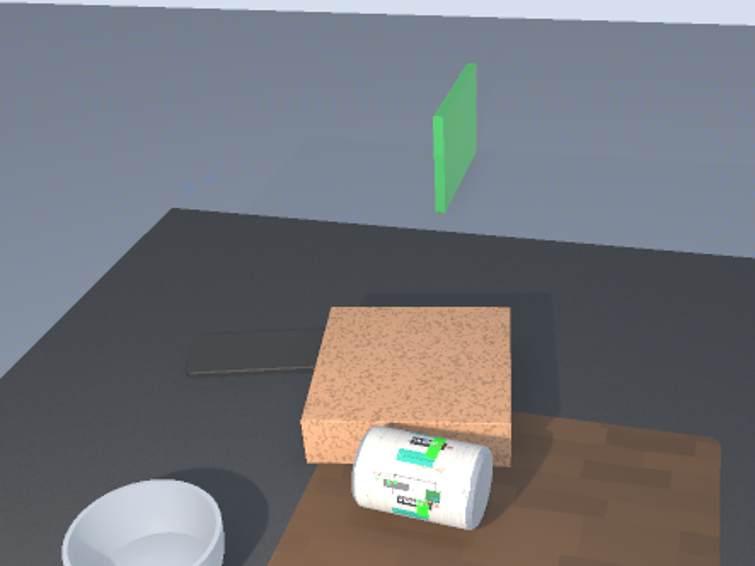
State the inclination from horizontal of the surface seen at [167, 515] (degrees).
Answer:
76
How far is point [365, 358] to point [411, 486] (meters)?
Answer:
0.196
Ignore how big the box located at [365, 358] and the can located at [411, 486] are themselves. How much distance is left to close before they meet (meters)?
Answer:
0.007
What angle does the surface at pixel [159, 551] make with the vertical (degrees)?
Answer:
90
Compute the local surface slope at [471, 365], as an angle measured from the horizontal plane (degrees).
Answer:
0
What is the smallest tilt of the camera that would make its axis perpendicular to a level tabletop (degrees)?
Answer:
59
